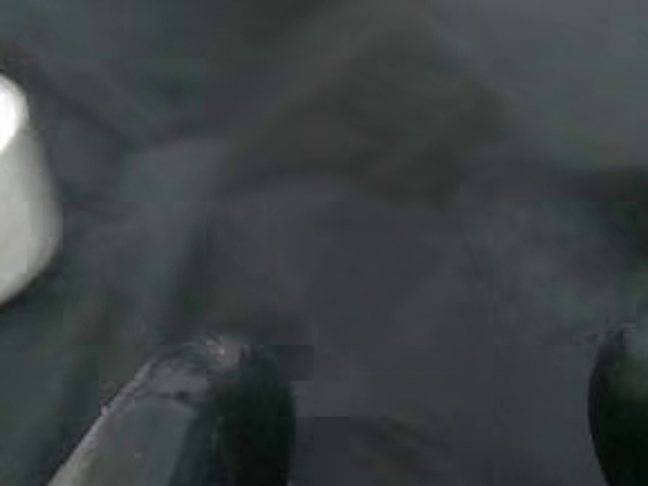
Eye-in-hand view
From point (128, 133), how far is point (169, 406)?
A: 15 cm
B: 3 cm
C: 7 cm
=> A: 15 cm
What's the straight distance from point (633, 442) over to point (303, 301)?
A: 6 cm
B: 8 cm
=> B: 8 cm
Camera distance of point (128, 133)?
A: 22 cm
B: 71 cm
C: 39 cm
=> A: 22 cm
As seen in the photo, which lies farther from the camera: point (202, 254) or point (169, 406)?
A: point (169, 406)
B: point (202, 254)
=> B: point (202, 254)
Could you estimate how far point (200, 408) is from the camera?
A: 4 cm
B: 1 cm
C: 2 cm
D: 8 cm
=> D: 8 cm
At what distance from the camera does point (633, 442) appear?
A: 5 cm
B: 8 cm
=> B: 8 cm
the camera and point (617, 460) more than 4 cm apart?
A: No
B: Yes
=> B: Yes
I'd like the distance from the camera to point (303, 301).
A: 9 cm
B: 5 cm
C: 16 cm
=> C: 16 cm
